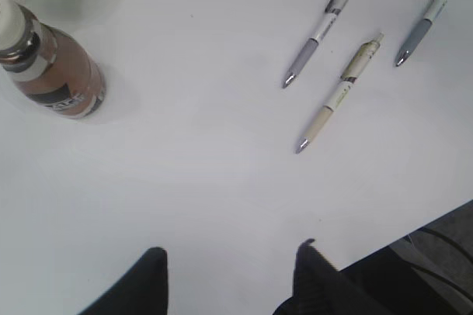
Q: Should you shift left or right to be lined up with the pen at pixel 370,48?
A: right
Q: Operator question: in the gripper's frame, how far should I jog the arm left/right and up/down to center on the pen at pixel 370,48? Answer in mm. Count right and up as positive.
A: [141, 52]
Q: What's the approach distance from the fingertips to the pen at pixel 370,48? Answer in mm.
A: 303
